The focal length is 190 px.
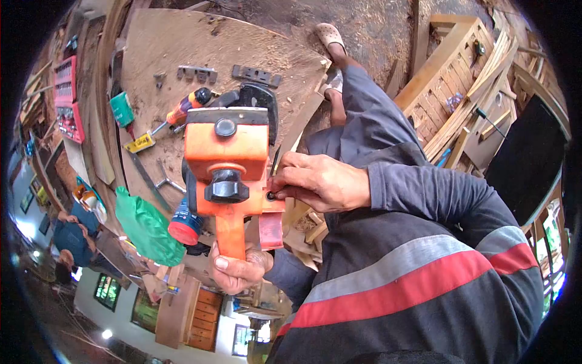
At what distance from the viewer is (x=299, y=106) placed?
29.5 centimetres

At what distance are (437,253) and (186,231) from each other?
51.1 cm

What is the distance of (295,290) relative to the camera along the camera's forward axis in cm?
35.3

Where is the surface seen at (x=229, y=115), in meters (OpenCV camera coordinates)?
(-0.056, -0.063, 0.151)

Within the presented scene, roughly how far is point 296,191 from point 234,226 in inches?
3.77

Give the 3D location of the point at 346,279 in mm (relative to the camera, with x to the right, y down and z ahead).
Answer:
(80, 139, 244)

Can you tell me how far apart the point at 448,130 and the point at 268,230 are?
0.943 metres

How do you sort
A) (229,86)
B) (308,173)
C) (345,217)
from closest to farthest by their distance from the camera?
(308,173) → (229,86) → (345,217)

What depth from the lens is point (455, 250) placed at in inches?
5.39

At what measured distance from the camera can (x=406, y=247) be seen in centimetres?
18.5

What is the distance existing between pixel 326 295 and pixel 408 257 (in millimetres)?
136

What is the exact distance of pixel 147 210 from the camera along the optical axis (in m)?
0.488

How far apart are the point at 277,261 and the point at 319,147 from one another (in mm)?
475

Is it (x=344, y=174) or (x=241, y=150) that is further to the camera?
(x=344, y=174)

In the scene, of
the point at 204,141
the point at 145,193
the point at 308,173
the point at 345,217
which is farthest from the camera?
the point at 145,193

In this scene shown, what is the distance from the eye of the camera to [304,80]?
26.3 centimetres

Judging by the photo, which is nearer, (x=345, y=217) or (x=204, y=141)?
(x=204, y=141)

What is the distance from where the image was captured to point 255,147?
0.158 m

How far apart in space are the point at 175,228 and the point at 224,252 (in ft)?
0.987

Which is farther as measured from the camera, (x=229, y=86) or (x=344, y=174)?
(x=229, y=86)

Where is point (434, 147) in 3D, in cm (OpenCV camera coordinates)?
(69.6, -18.8, 71.0)

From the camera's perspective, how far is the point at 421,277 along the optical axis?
0.485 ft

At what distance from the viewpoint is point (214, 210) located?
7.92 inches
